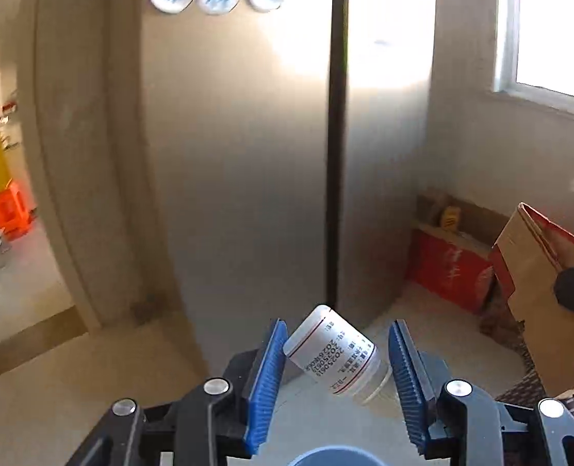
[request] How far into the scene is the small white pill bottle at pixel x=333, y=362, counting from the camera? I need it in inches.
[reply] Maybe 4.0 inches.
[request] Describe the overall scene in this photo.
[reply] A gripper with dark fingers is in the foreground, with a small white cylindrical item between its fingertips. Behind it stands a tall metallic appliance with round magnets or stickers near the top, on a pale floor. To the right are a red box, an open cardboard box and part of a bright window.
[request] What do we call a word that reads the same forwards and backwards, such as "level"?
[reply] It is called a palindrome.
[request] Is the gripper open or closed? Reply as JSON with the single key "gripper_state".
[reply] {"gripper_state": "open"}
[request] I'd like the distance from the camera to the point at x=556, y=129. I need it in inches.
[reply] 34.2 inches from the camera.
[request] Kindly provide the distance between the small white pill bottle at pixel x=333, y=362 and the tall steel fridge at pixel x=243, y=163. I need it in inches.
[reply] They're about 22.3 inches apart.
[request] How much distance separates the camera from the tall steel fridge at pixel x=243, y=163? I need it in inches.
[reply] Looks like 24.8 inches.
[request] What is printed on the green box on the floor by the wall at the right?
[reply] The box there is red, not green.
